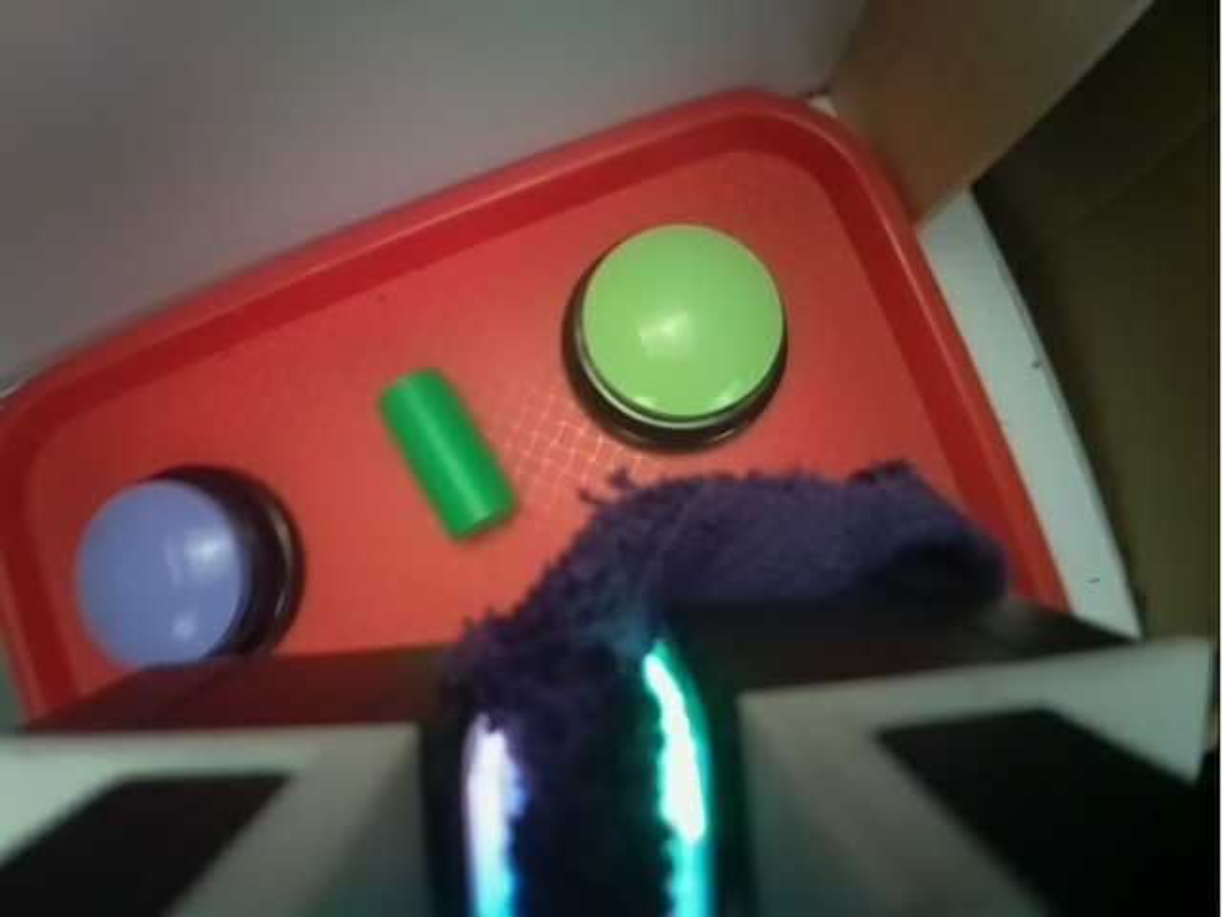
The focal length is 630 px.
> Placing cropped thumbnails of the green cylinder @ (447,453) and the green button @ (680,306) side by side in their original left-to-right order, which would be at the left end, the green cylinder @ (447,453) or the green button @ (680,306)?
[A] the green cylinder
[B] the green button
A
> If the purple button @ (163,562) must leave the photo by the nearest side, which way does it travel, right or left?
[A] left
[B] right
A
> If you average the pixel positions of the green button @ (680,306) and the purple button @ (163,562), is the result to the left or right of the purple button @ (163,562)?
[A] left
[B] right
B
